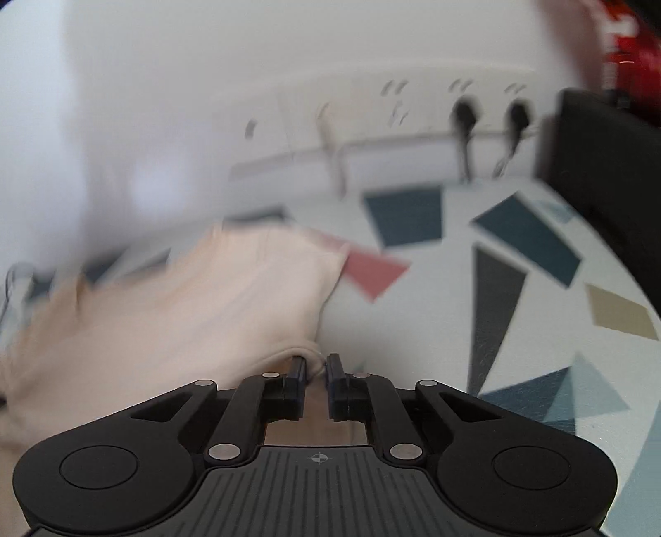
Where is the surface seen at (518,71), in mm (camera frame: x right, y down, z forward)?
(260, -275, 255)

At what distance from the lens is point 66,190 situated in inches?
13.52

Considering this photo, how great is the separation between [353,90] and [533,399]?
340 millimetres

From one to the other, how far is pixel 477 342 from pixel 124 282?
0.390m

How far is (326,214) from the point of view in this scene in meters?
0.366

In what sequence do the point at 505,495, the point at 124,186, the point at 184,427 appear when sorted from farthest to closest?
the point at 124,186, the point at 184,427, the point at 505,495

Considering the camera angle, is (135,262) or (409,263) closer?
(409,263)

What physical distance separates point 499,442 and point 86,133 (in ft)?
1.610

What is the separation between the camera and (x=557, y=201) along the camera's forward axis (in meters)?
0.309

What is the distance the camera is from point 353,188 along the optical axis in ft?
1.226

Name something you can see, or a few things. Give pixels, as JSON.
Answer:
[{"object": "dark box", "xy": [612, 174]}]

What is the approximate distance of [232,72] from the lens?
0.905 feet

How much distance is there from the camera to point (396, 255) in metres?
0.285

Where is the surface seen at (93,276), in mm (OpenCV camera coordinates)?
(-333, -15, 380)

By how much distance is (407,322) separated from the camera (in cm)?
22.5

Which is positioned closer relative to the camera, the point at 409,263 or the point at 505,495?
the point at 505,495

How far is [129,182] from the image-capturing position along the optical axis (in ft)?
1.154

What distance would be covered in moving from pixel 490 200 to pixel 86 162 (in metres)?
0.548
